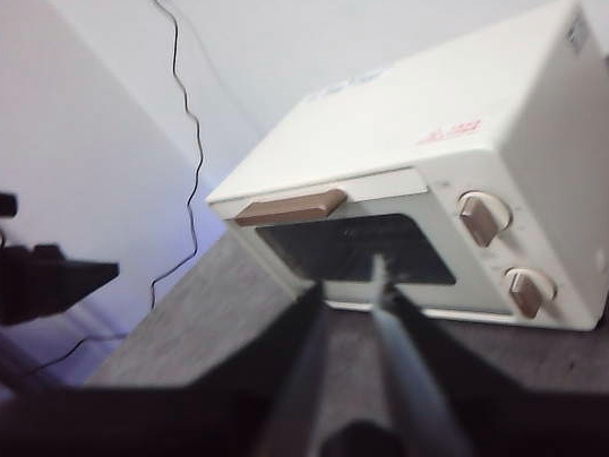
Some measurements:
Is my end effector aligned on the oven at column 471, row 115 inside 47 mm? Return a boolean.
false
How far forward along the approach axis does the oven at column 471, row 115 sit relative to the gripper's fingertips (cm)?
The forward offset of the oven at column 471, row 115 from the gripper's fingertips along the tool axis is 22.1 cm.
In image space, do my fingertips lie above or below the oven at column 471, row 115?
The fingertips appear below the oven at column 471, row 115 in the picture.
